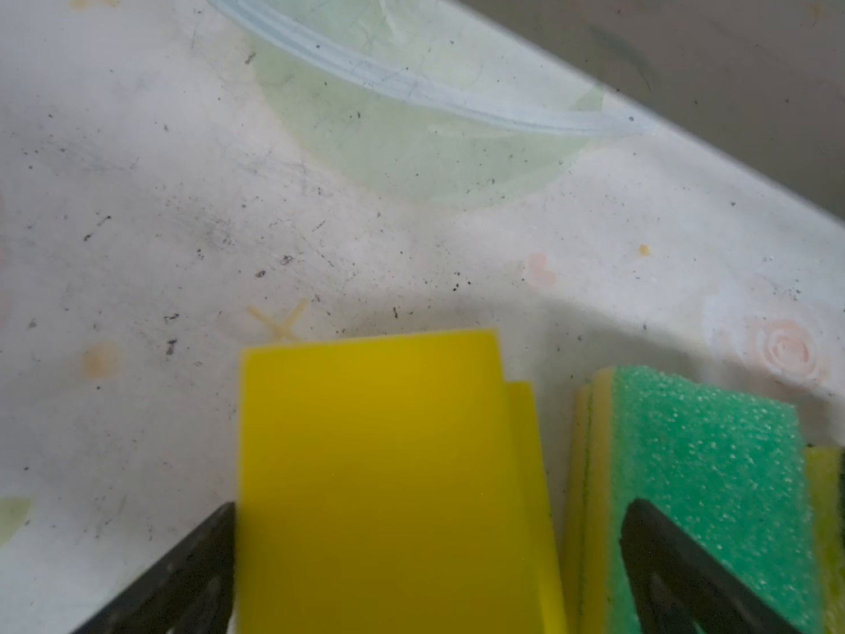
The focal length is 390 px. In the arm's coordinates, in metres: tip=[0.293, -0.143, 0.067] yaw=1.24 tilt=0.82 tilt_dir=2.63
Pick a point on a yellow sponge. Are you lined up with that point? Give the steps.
Yellow sponge: pixel (400, 560)
Going straight down, the gripper lands at: (431, 526)
Offset right in the image ≈ -0.007 m
Offset up in the image ≈ -0.007 m
Image right, in the arm's axes = (cos(yaw), sin(yaw)) = (cos(1.24), sin(1.24)) = (0.325, 0.946)
Image up, in the arm's axes = (-sin(yaw), cos(yaw)) = (-0.946, 0.325)
Move = offset right * image right + offset up * image up = -0.007 * (0.325, 0.946) + (-0.007) * (-0.946, 0.325) = (0.004, -0.009) m
New position = tip + move = (0.293, -0.143) + (0.004, -0.009) = (0.297, -0.152) m
Distance to move = sqrt(0.004^2 + (-0.009)^2) = 0.010 m
Lined up (within 0.02 m)? 0.010 < 0.02, so yes
